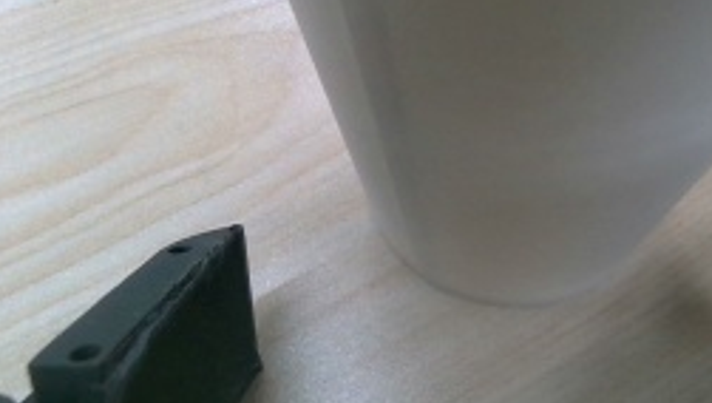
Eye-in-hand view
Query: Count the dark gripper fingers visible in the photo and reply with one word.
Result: One
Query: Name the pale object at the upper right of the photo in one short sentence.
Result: It looks like a white or pale grey cup.
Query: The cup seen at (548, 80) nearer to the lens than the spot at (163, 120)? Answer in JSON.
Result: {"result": true}
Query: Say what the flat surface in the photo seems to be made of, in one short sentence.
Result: It seems to be made of light wood, or something with a wood-grain finish.
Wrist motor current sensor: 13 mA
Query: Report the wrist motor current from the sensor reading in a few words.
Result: 13 mA
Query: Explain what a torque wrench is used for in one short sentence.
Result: It is used to tighten a bolt or nut to a set torque.
